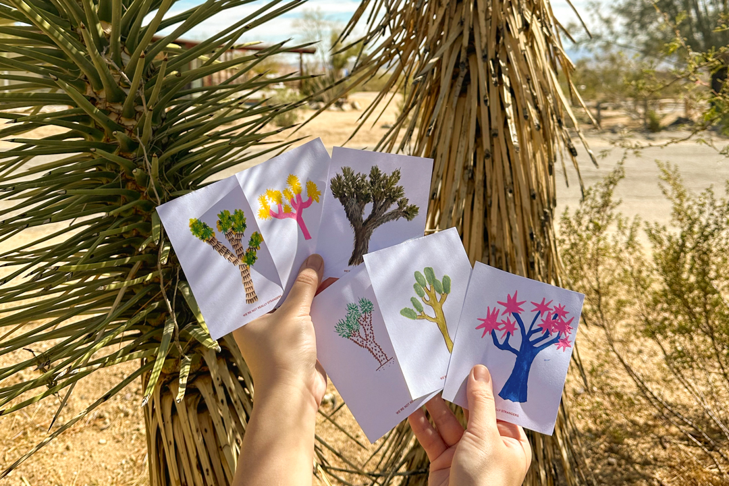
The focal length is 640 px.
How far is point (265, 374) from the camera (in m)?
0.47
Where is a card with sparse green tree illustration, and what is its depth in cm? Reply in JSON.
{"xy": [361, 354], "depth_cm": 51.6}
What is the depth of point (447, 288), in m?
0.53
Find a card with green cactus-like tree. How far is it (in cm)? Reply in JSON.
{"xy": [421, 302], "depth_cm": 52.2}
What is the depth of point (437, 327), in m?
0.53
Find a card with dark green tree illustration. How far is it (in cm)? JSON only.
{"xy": [370, 205], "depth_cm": 52.7}
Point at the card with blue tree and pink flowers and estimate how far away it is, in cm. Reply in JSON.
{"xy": [516, 344], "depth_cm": 52.6}
